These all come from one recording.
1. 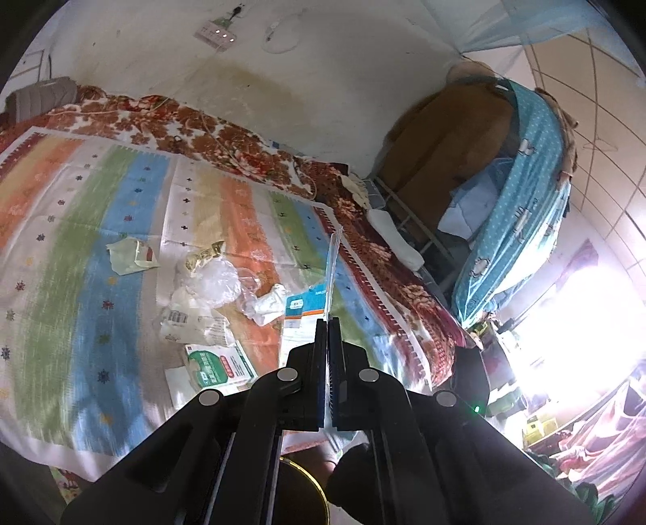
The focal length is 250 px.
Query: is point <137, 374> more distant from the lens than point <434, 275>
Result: No
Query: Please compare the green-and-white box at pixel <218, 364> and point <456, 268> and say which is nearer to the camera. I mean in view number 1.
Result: The green-and-white box at pixel <218, 364>
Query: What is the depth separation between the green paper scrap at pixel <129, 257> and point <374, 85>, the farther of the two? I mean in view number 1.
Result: ~753 mm
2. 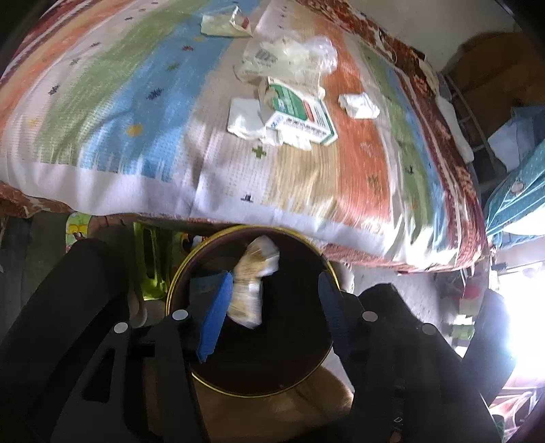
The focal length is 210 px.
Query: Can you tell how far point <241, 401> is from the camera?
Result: ~255 mm
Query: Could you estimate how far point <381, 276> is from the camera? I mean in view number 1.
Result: ~922 mm
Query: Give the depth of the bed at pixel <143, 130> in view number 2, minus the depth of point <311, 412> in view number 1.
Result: 104 mm
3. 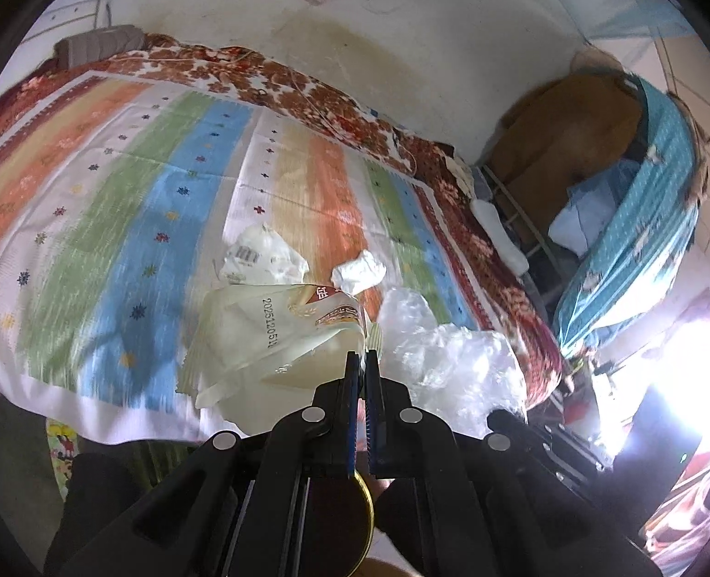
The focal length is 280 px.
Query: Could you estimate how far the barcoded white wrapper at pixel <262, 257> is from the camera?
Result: ~337 mm
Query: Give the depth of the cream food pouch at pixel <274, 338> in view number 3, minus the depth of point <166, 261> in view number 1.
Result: -274 mm
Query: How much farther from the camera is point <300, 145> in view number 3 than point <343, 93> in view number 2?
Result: 346 mm
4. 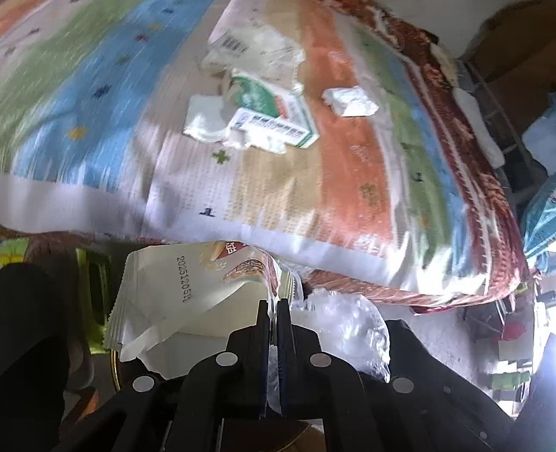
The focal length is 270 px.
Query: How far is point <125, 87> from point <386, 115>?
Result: ~449 mm
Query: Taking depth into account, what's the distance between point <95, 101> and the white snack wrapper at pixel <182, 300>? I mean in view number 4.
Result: ~220 mm
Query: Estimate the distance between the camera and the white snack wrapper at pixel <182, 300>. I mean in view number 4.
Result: ~130 mm
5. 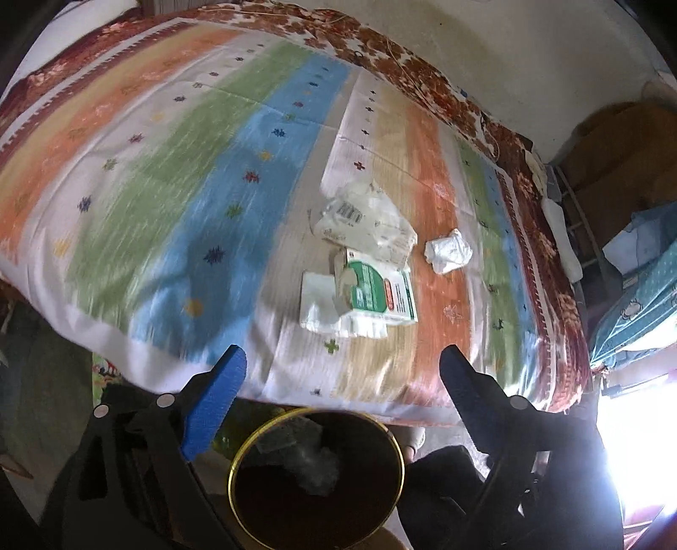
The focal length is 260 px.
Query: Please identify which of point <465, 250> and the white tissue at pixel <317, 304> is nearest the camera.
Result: The white tissue at pixel <317, 304>
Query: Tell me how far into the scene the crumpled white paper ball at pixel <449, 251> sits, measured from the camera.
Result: ~414 mm
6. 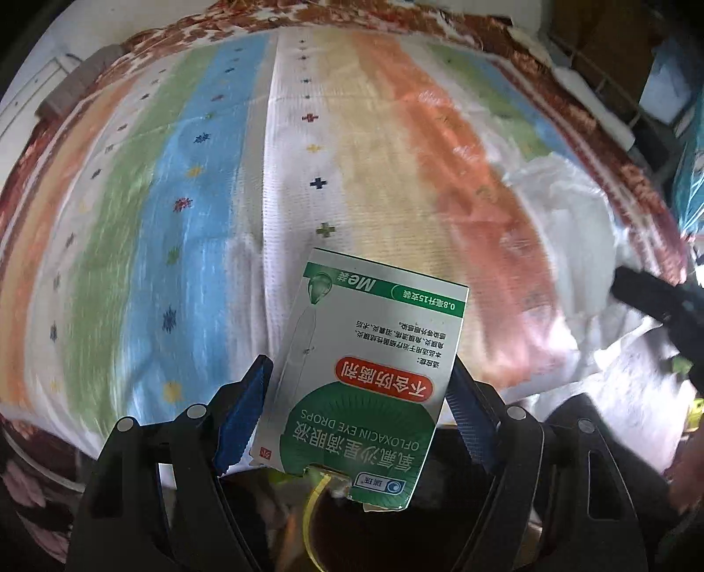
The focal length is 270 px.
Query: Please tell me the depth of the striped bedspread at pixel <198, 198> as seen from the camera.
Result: ~228 mm
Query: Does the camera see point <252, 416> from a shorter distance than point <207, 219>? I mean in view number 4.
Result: Yes
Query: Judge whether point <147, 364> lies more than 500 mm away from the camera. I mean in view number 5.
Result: No
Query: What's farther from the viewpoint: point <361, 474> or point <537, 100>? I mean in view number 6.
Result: Point <537, 100>
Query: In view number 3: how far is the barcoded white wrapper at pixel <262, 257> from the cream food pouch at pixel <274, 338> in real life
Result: ~225 mm
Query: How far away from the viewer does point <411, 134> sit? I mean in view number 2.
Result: ~455 mm
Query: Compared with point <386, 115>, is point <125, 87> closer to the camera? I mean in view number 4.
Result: Yes
